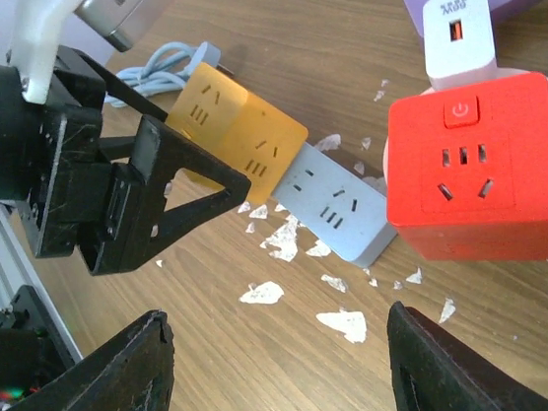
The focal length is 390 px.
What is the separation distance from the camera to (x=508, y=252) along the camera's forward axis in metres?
0.165

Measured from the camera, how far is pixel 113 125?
47.5 cm

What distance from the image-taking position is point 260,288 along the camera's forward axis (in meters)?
0.278

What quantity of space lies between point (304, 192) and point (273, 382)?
0.124 m

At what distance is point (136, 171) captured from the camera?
156 millimetres

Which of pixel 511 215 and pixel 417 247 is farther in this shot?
pixel 417 247

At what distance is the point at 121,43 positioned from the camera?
0.157 m

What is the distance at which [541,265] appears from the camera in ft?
0.629

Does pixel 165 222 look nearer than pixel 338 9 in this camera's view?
Yes

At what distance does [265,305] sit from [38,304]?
0.293 m

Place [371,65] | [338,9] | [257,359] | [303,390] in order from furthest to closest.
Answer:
[338,9], [371,65], [257,359], [303,390]

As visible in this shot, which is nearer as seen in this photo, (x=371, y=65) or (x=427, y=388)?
(x=427, y=388)

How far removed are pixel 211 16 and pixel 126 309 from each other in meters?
0.331

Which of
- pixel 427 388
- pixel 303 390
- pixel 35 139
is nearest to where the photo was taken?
pixel 427 388

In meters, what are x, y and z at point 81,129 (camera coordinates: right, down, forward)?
(-0.069, -0.027, 0.138)

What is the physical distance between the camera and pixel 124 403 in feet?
0.240

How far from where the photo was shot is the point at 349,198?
0.765 ft

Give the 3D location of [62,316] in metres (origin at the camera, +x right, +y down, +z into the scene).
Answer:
(-0.217, 0.114, 0.397)

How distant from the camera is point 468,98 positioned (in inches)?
5.88

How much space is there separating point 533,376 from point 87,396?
199 millimetres

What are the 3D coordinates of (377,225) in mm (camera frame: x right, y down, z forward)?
(59, 11, 218)

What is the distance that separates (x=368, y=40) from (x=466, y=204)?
21.0 centimetres

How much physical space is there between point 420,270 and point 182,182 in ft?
0.756
